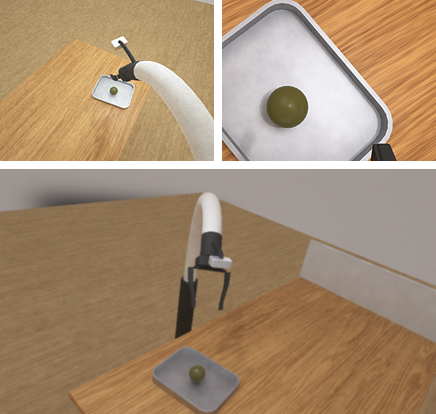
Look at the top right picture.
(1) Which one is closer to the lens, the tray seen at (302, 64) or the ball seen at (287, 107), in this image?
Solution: The ball.
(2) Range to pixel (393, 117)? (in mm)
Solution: About 451 millimeters.
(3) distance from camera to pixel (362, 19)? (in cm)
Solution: About 46.2 centimeters.
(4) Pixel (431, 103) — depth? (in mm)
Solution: About 466 millimeters.
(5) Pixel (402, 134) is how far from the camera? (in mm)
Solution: About 450 millimeters.
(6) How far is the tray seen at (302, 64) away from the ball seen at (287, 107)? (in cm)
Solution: About 9.0 centimeters.
